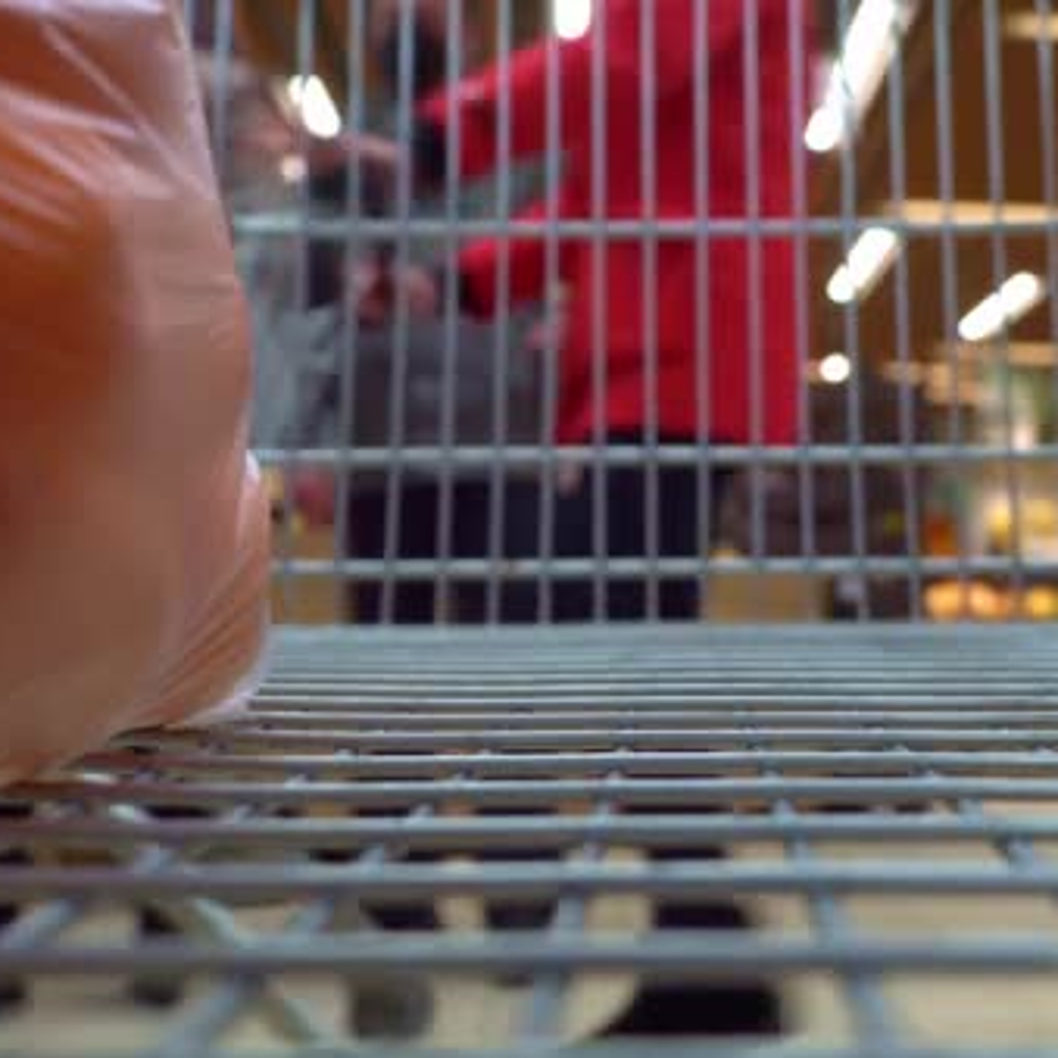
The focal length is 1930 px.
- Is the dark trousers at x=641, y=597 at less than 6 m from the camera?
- yes
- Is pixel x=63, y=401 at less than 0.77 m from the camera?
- no
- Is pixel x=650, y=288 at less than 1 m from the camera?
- no
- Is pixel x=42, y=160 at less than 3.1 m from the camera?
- yes
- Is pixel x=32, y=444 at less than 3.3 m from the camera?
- yes
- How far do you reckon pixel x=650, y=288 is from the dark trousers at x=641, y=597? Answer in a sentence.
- The segment joining pixel x=650, y=288 and the dark trousers at x=641, y=597 has a length of 0.52 m.
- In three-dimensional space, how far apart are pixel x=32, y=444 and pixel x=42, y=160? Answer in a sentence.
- Measured point to point, pixel x=32, y=444 and pixel x=42, y=160 are 0.21 m apart.
